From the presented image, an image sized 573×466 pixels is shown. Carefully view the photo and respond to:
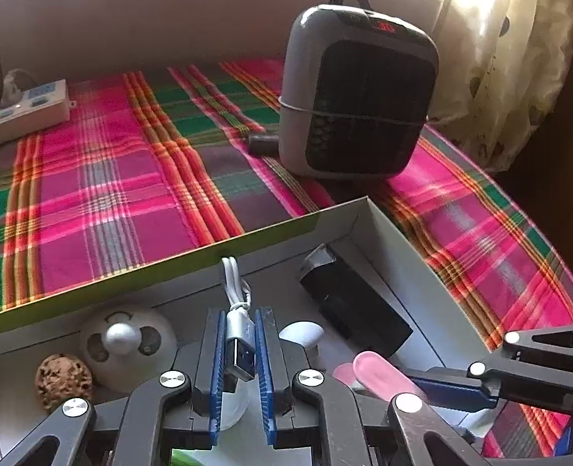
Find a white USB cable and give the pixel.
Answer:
(236, 298)

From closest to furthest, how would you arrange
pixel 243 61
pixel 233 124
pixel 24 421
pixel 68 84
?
pixel 24 421 < pixel 233 124 < pixel 68 84 < pixel 243 61

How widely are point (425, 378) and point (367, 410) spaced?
0.228ft

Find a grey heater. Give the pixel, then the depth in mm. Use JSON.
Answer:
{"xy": [357, 103], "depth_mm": 195}

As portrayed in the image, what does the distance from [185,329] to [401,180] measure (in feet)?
0.744

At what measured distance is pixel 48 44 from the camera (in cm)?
27.7

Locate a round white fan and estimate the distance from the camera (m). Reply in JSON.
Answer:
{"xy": [129, 347], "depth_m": 0.113}

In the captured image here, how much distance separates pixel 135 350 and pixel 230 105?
0.896 feet

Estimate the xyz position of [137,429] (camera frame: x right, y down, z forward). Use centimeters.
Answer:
(-3.1, 4.4, 5.4)

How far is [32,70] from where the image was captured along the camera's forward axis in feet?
0.934

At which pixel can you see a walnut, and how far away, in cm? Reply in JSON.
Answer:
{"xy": [64, 380], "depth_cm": 9.0}

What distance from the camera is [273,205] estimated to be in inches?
8.65

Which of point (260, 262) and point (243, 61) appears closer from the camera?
point (260, 262)

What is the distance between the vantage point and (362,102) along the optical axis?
0.195 meters

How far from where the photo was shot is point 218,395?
7.3cm

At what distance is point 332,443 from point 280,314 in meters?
0.107

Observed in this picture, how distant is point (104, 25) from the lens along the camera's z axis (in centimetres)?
30.6

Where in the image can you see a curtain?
[511,15]

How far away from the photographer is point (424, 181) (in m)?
0.288

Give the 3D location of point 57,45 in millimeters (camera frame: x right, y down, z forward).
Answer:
(-295, -258, 287)

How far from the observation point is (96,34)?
1.011 ft

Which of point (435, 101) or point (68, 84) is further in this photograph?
point (435, 101)
